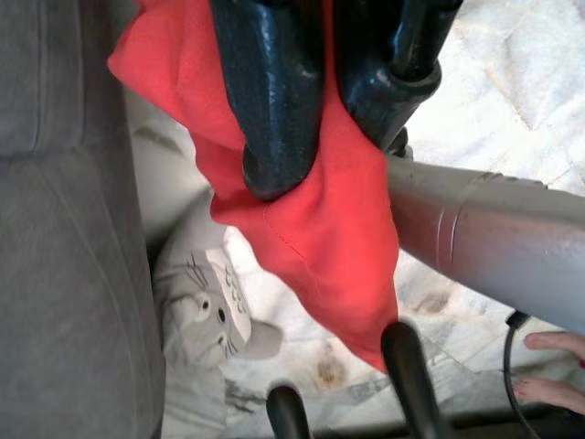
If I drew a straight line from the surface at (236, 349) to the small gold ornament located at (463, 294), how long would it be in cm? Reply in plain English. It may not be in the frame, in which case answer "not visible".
not visible

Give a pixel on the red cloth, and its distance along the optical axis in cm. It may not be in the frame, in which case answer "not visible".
(338, 229), 8.0cm

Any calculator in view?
no

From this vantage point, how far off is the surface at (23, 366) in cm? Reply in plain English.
Close to 40.0cm.

